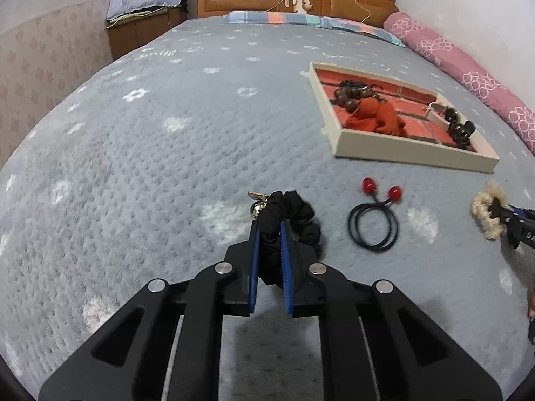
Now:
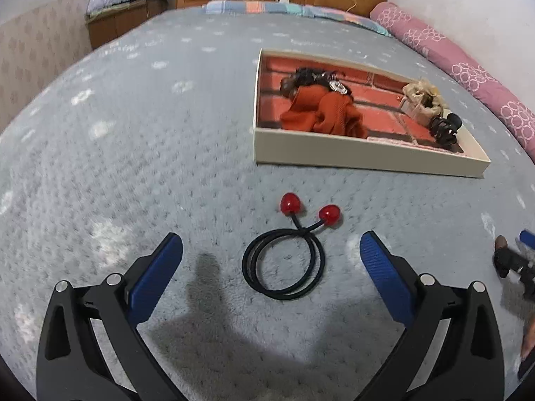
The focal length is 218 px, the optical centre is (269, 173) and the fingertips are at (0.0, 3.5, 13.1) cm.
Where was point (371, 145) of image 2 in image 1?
[417, 144]
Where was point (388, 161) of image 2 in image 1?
[428, 157]
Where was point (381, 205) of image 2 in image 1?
[425, 188]
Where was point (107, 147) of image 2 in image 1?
[191, 140]
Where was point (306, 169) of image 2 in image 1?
[370, 162]
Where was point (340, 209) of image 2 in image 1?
[401, 189]
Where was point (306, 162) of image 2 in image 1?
[373, 157]
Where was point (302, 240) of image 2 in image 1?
[380, 211]
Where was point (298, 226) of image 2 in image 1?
[376, 202]
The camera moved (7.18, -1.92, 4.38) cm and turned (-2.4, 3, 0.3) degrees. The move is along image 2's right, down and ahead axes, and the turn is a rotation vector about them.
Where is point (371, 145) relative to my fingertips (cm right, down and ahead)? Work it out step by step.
In image 1: (417, 144)
Lens distortion: too large to triangulate
Depth ≈ 17.0 cm
Right of the camera ≈ 8.6 cm
Down from the camera ≈ -2.4 cm
Offset = (right, down, depth) - fingertips = (8.6, -2.4, 17.0) - (0.0, 3.5, 13.1) = (8.6, -5.9, 3.9) cm
Between the fingers? no
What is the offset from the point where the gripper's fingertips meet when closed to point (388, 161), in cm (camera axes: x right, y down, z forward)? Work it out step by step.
In image 1: (428, 157)
Lens distortion: too large to triangulate
Depth ≈ 18.5 cm
Right of the camera ≈ 11.3 cm
Down from the camera ≈ -1.2 cm
Offset = (right, down, depth) - fingertips = (11.3, -1.2, 18.5) - (0.0, 3.5, 13.1) = (11.3, -4.7, 5.4) cm
Between the fingers? no
